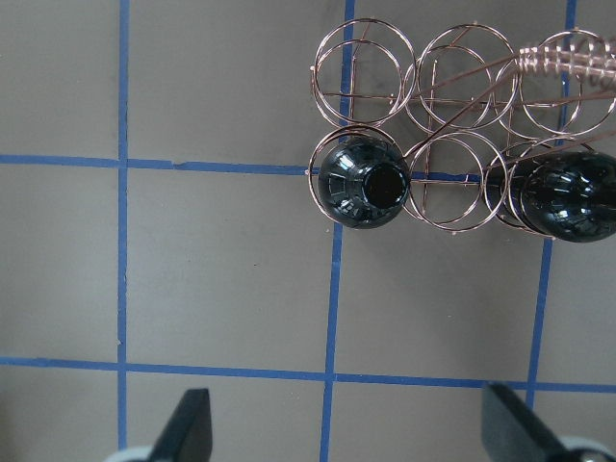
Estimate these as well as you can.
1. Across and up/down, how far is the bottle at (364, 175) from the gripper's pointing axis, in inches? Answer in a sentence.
It's 0.7in to the right and 3.2in up in the gripper's frame.
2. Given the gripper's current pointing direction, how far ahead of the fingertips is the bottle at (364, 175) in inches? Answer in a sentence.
The remaining forward travel before the fingers are even with the bottle at (364, 175) is 3.8in.
